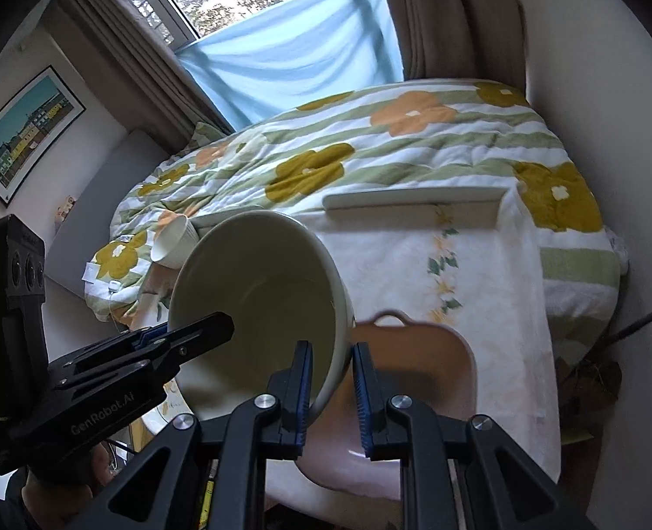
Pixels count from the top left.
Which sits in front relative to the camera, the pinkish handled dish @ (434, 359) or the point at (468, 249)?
The pinkish handled dish @ (434, 359) is nearer.
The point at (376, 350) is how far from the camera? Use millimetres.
I'd say 215 millimetres.
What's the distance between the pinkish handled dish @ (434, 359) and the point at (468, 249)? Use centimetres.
Around 14.1 centimetres, point to point.
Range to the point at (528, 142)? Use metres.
It's roughly 0.517 metres from the lens.
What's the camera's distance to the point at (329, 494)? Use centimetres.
Roughly 18.4 centimetres.
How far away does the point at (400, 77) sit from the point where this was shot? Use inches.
The depth is 40.9 inches.
